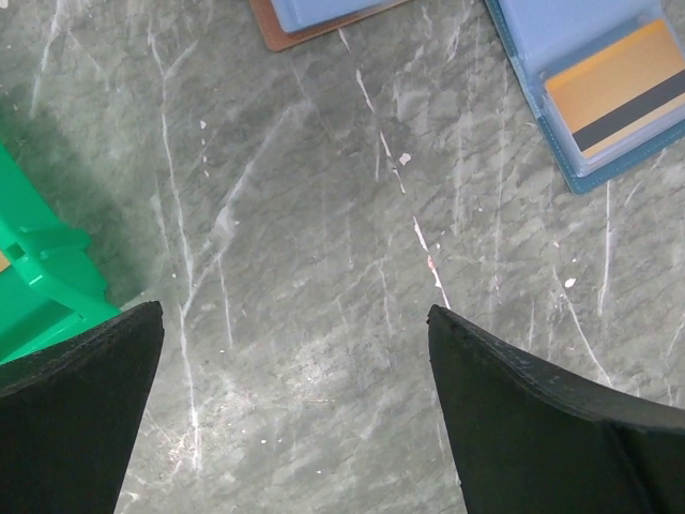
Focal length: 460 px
Q1. What is the depth value of the point at <261, 391>? Report lengths in cm. Format: JSON
A1. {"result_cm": 30.3}

Q2. What distance separates the point at <278, 197> from the camera? Report lengths in cm. Format: JSON
A2. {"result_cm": 29.0}

Q3. Kindly provide the distance between the point at <278, 197> and the point at <151, 494>. Report lengths in cm. Format: JSON
A3. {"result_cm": 21.6}

Q4. From the point at <211, 241>, how far is the point at <234, 235>? Report lengths in cm. Format: JSON
A4. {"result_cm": 1.5}

Q5. How far is the point at <211, 241> from where the picture was taken? Report lengths in cm. Format: JSON
A5. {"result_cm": 28.7}

